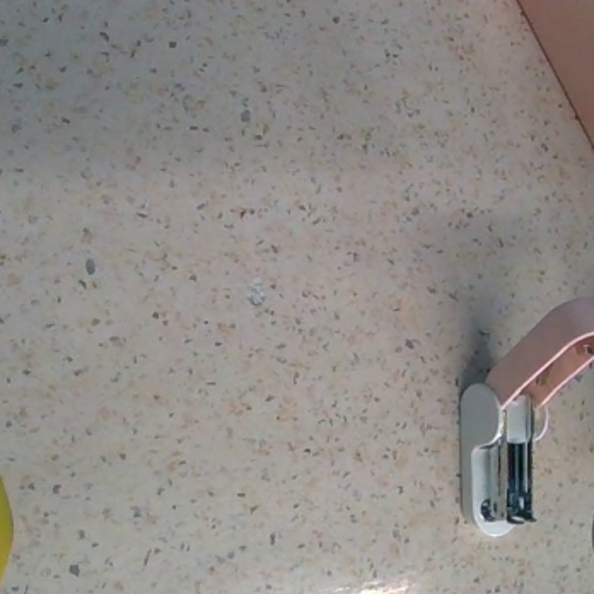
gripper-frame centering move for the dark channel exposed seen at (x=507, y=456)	Right 9 cm and down 13 cm.
